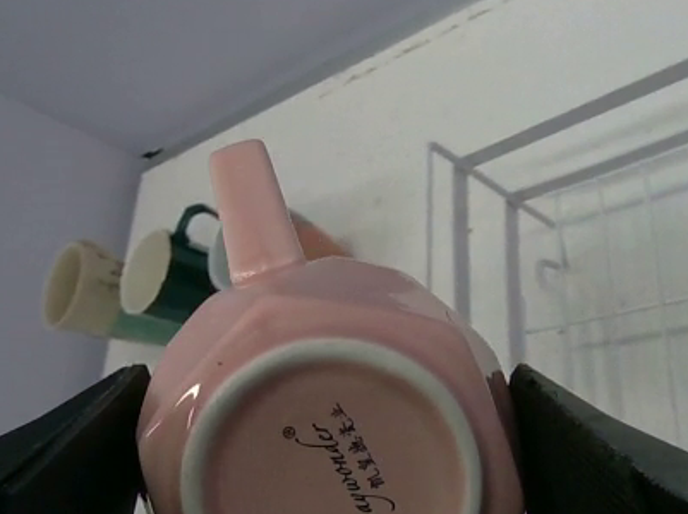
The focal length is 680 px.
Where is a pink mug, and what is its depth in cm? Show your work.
Position in the image: (325, 434)
Edge pixels: (158, 367), (515, 467)
Span in the image = √((515 − 158)² + (467 − 367)²) = 371 px
Actual span ≈ 6.0 cm
Depth = focal length × actual span / span in the image = 680 × 6.0 / 371 = 11.0 cm
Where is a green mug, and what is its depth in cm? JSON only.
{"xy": [165, 276], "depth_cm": 59.2}
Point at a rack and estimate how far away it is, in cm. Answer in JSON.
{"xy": [683, 268], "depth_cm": 38.0}
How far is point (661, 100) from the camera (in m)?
0.417
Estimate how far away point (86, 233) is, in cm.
92.9
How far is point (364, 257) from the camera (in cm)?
57.5
